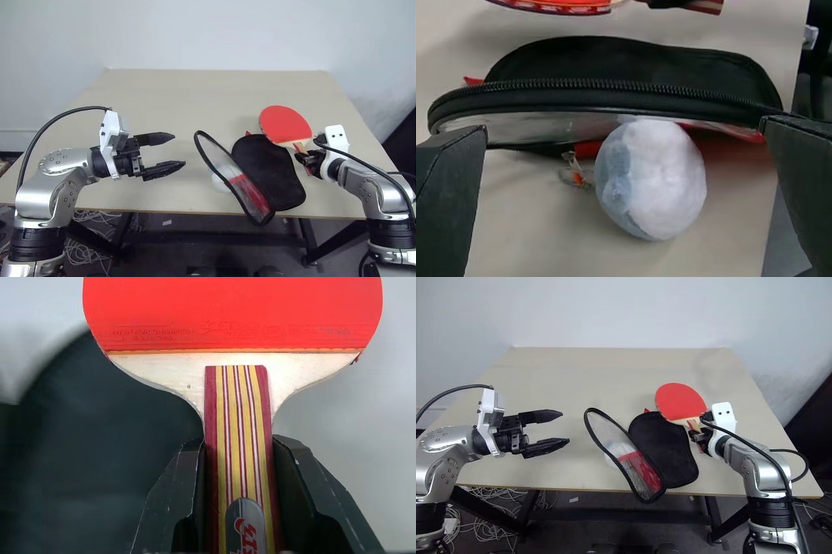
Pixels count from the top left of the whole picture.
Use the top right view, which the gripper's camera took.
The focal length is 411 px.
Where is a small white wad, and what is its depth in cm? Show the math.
Location: (650, 179)
Edges: (608, 135), (694, 221)
Apparent size = sqrt((694 - 608)**2 + (221 - 135)**2) = 122 px
Physical size ~ 6.8 cm
Depth = focal length * physical size / apparent size = 411 * 6.8 / 122 = 22.9 cm
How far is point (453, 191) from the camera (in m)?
0.081
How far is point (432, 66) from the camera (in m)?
0.423
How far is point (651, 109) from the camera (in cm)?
15.4
